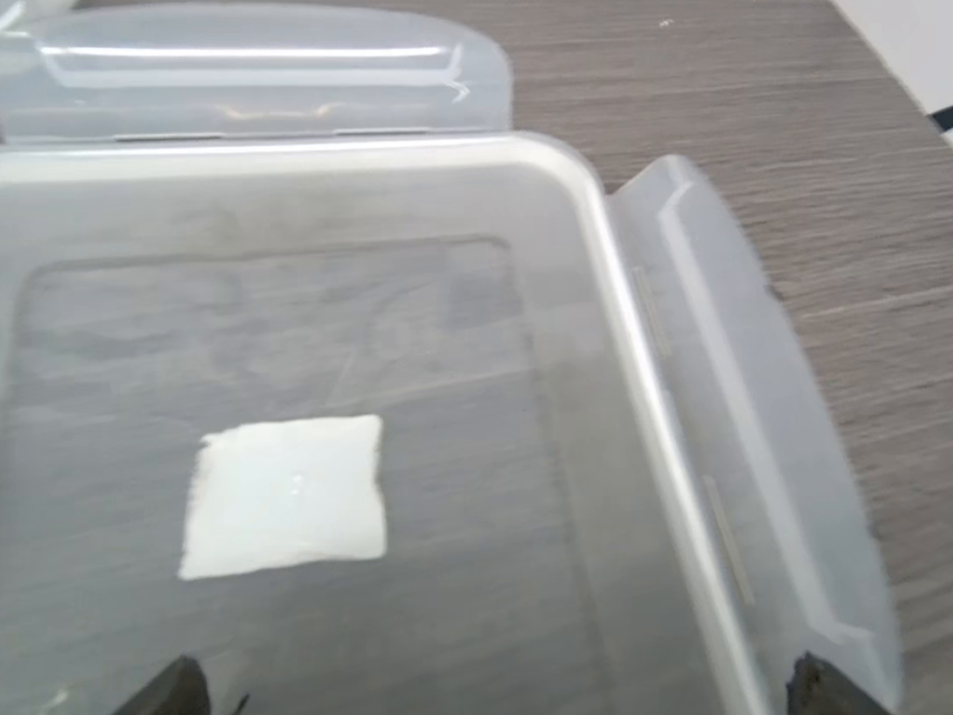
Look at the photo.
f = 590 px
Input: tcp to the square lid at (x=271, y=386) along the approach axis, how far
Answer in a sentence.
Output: Counting only the direction the gripper points, the square lid at (x=271, y=386) is ahead of the jaw tips by 2.2in.
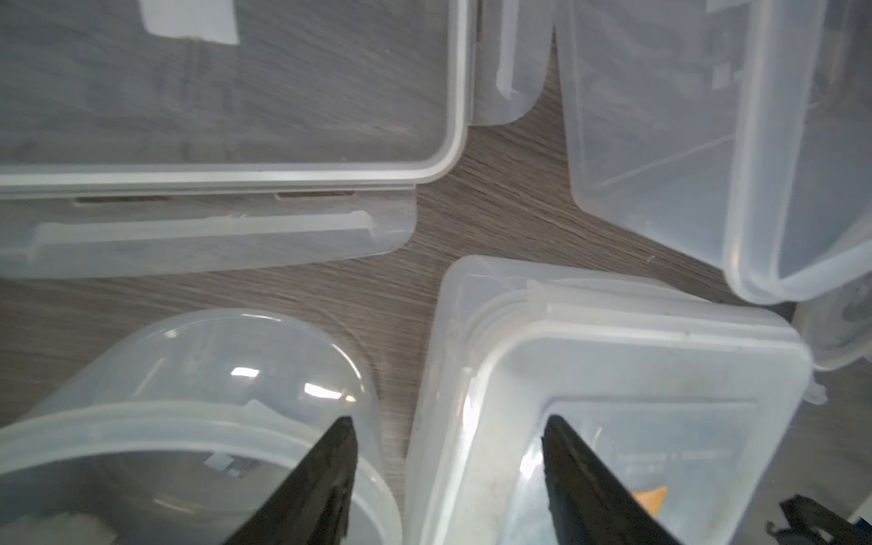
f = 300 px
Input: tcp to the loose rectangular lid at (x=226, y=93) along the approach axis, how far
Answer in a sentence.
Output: Counting only the direction the gripper points, the loose rectangular lid at (x=226, y=93) is ahead of the jaw tips by 2.6in.
